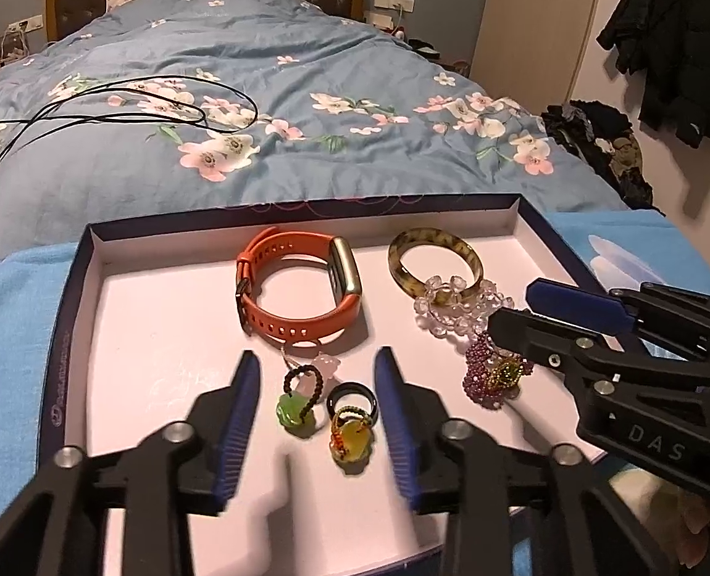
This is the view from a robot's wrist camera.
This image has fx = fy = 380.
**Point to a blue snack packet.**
Not in frame

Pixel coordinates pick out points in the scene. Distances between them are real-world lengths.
**I'd like to know the distance between the spot at pixel (68,361) and the spot at pixel (419,157).**
57.6cm

**Locate a green pendant with one point.**
(294,411)

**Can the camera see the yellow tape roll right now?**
No

